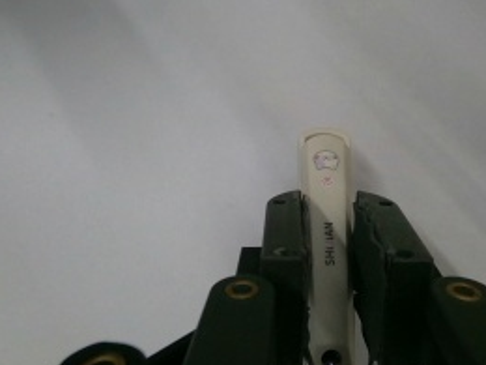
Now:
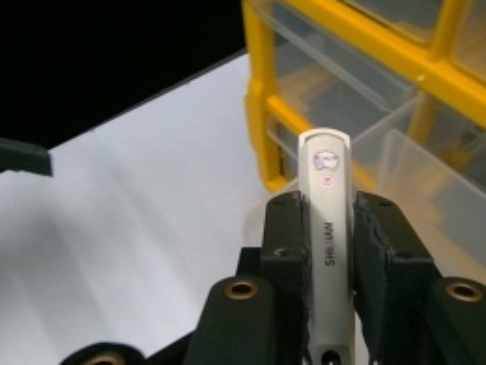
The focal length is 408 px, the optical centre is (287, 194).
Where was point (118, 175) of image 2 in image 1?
out of view
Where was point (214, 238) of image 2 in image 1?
out of view
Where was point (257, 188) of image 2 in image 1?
out of view
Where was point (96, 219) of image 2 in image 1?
out of view
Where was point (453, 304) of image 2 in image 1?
on the gripper
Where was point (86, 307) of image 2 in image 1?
[110, 30]
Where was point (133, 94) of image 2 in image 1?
out of view
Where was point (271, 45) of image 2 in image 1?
out of view
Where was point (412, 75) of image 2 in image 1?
out of view
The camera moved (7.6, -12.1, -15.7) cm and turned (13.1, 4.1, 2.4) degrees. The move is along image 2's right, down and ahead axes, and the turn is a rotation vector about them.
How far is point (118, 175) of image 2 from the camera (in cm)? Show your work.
In image 1: out of view, so can't triangulate
Depth ≈ 42.2 cm
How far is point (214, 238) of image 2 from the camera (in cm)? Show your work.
In image 1: out of view, so can't triangulate
Depth ≈ 37.3 cm
